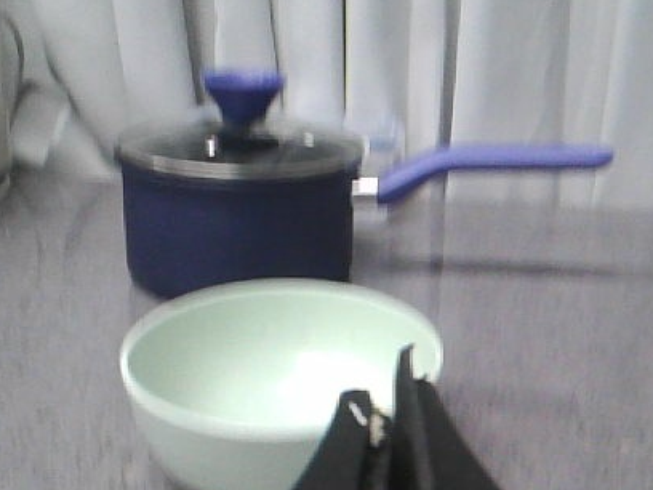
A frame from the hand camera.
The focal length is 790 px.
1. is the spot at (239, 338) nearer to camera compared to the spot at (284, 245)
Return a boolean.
True
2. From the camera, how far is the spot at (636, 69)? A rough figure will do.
About 69 cm
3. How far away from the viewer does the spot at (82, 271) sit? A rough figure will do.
About 57 cm
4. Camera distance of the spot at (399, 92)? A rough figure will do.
About 75 cm
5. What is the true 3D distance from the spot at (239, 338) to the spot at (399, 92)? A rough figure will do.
About 42 cm
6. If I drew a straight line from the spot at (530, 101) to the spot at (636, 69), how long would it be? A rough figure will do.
About 10 cm
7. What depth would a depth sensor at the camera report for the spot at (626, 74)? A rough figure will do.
About 69 cm
